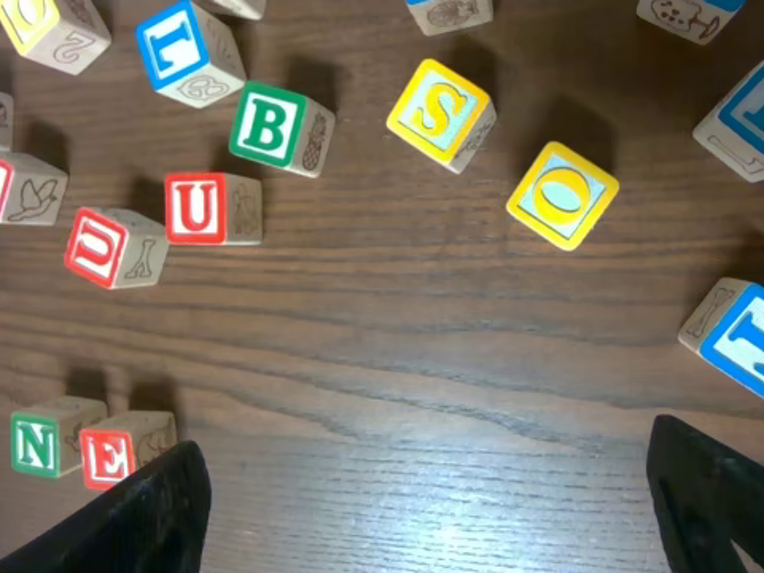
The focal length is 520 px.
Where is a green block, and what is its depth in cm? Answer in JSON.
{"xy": [274, 109], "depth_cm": 20.7}
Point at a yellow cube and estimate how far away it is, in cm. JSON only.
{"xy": [567, 190], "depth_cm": 18.2}
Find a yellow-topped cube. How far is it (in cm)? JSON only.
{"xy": [443, 116], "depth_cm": 19.1}
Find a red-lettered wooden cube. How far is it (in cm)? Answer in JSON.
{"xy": [214, 199], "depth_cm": 21.7}
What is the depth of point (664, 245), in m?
0.202
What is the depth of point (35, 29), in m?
0.234
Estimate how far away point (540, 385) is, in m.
0.219
